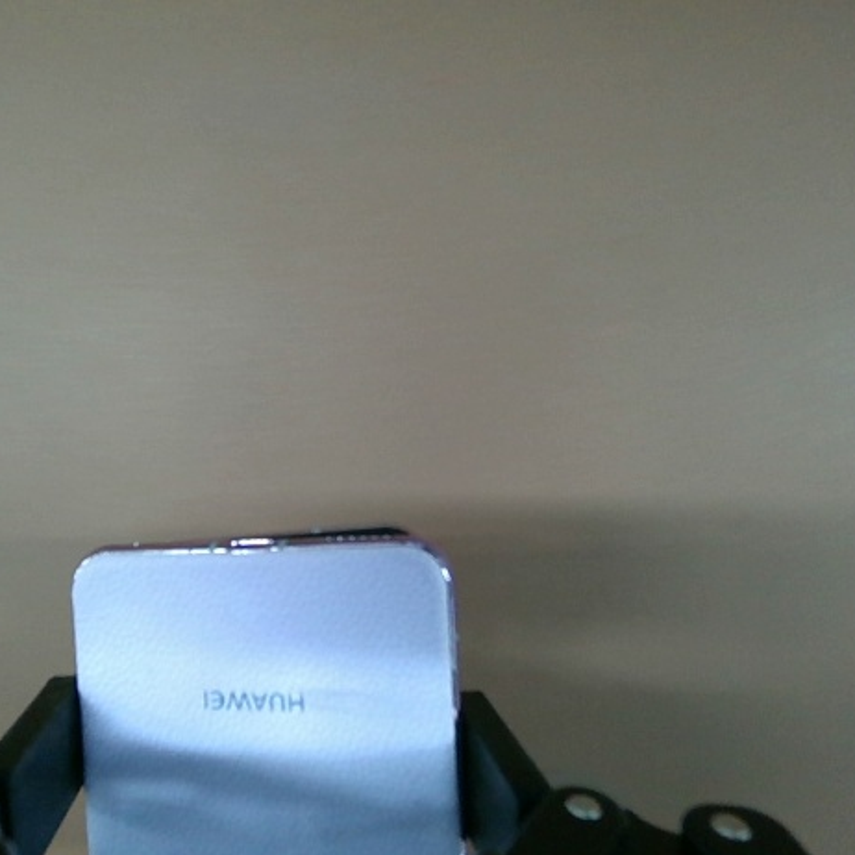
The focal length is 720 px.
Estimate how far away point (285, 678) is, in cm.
13.3
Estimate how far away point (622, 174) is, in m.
0.201
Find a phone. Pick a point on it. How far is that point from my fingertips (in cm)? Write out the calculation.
Where the fingertips would meet: at (277, 707), depth ≈ 16.4 cm
Phone: at (269, 693), depth ≈ 13.3 cm
Ahead = object depth - fingertip depth = 13.3 - 16.4 = -3.1 cm
Right of the fingertips ≈ 0.0 cm
Down from the fingertips ≈ -1.4 cm
Distance = sqrt(ahead^2 + right^2 + down^2) = sqrt((-3.1)^2 + 0.0^2 + (-1.4)^2) = 3.4 cm
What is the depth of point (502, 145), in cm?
20.3
